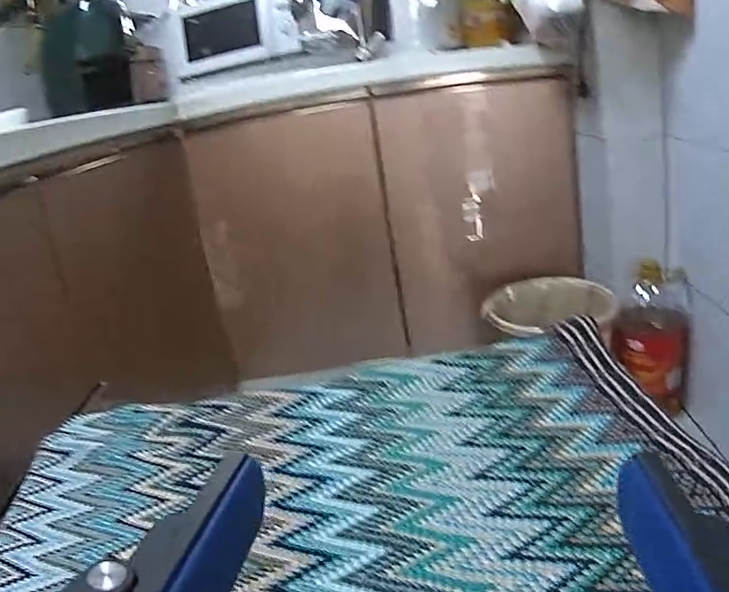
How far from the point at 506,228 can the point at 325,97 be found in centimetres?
51.4

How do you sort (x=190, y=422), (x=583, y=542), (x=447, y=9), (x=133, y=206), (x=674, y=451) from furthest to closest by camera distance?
(x=447, y=9), (x=133, y=206), (x=190, y=422), (x=674, y=451), (x=583, y=542)

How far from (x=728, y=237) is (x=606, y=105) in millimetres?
366

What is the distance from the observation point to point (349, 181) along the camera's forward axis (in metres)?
1.28

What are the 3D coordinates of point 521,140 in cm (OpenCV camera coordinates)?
(34.9, -35.4, 123.1)

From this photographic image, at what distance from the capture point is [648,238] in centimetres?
111.6

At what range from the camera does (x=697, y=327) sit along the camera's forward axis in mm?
1026

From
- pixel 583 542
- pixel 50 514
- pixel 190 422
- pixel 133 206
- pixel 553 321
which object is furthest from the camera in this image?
pixel 553 321

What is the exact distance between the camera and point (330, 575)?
0.34m

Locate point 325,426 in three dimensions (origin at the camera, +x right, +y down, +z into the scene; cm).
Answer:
(-3.7, 11.6, 50.5)

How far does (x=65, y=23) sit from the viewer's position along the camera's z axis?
1150 millimetres

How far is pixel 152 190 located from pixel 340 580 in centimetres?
93.3

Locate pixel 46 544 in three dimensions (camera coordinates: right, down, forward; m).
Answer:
(-0.273, 0.202, 0.393)

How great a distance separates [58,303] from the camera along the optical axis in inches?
28.23

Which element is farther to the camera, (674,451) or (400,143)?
(400,143)

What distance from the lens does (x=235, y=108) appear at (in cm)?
123.0

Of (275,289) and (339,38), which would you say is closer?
(275,289)

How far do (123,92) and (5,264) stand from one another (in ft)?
2.98

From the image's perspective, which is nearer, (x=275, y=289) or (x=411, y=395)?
(x=411, y=395)

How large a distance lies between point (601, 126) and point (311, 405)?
866 millimetres

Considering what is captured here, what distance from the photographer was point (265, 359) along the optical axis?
1.45m

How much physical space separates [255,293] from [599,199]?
832mm

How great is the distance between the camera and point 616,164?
3.514ft
